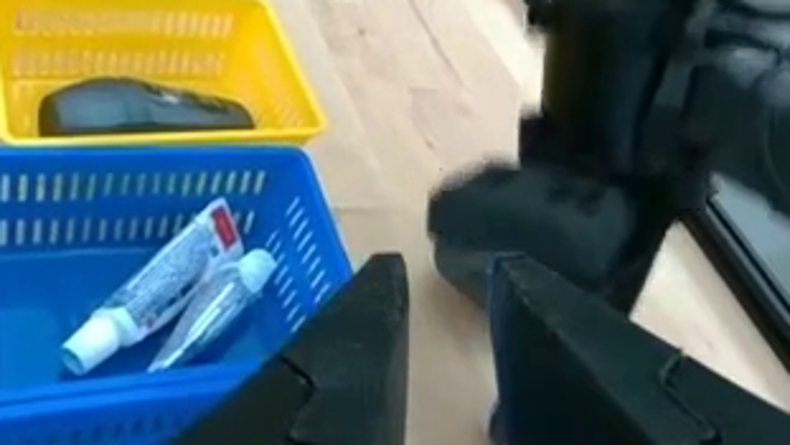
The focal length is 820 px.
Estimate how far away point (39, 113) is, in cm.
39.3
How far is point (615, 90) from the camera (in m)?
0.287
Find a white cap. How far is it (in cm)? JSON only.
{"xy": [92, 344], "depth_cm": 32.2}
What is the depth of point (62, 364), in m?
0.334
